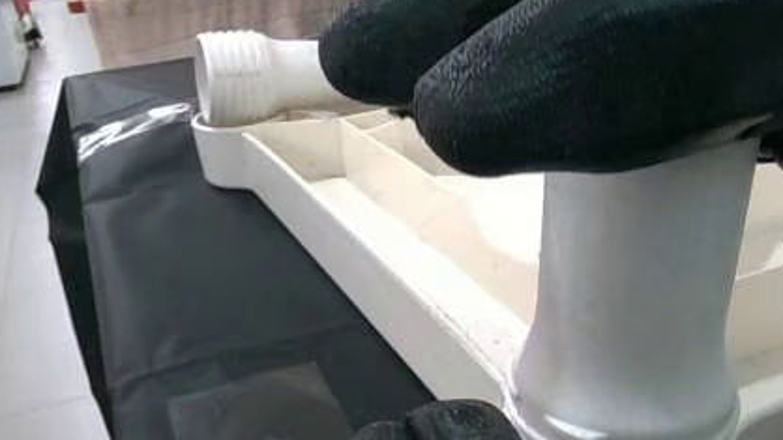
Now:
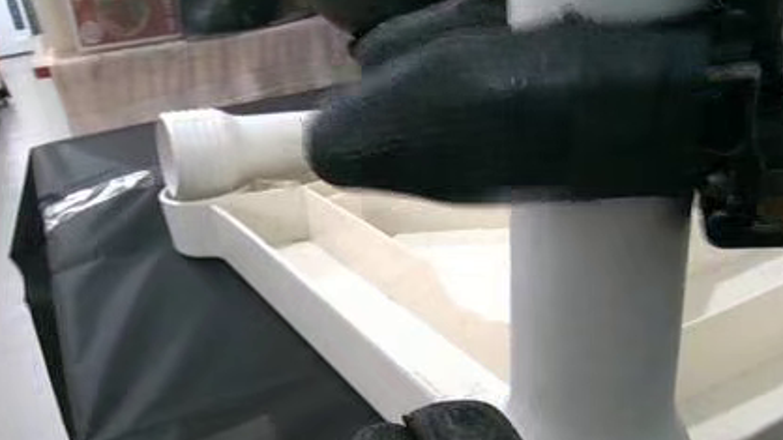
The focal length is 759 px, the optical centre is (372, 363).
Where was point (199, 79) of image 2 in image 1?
[236, 21]
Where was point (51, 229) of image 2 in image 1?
[84, 159]
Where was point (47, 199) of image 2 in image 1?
[80, 129]
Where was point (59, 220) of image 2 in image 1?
[91, 150]
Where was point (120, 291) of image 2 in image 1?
[156, 223]
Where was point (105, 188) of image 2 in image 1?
[139, 120]
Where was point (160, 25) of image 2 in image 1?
out of view
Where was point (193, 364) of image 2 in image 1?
[234, 301]
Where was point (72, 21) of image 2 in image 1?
out of view
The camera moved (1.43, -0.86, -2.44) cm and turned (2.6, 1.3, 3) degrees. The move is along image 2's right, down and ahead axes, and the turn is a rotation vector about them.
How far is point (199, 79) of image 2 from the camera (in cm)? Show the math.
Same point in image 1: (236, 21)
Lens distortion: small
With the camera's turn undone = (236, 21) rotated by (-2.6, -1.3, -3) degrees = (204, 68)
Parallax in y = 68 - 79 = -11 px
Pixels from centre = 68 - 363 = -295 px
Depth = (focal length * move down - pixels from centre * move ahead) / parallax = (759 * (-0.86) - (-295) * (-2.44)) / (-11) = (-652.74 - 719.8) / (-11) = -1372.54 / (-11) = 124.8 cm
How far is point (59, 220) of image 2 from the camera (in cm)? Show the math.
Same point in image 1: (91, 150)
Lens distortion: small
With the camera's turn undone = (91, 150) rotated by (-2.6, -1.3, -3) degrees = (65, 200)
Parallax in y = 200 - 220 = -20 px
Pixels from centre = 200 - 363 = -163 px
Depth = (focal length * move down - pixels from centre * move ahead) / parallax = (759 * (-0.86) - (-163) * (-2.44)) / (-20) = (-652.74 - 397.72) / (-20) = -1050.46 / (-20) = 52.5 cm
